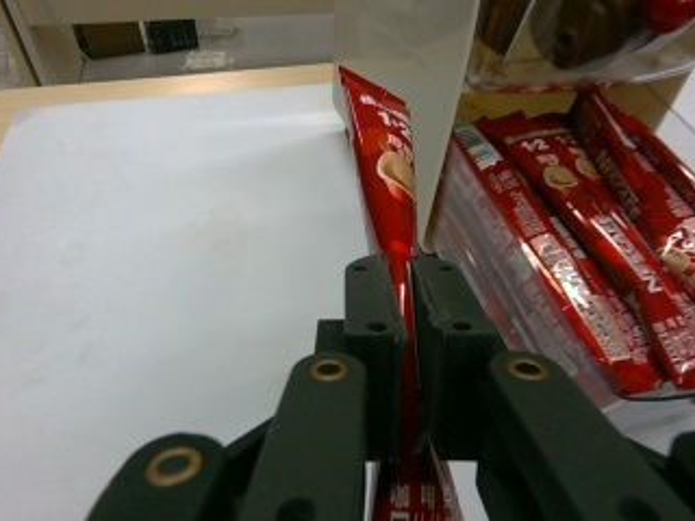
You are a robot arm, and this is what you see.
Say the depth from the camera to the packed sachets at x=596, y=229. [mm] 190 mm.
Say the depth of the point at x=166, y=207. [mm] 282 mm.
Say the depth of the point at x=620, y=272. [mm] 180 mm.
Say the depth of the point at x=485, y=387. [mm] 73 mm.
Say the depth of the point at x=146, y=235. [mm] 264 mm.
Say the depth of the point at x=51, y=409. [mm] 192 mm.
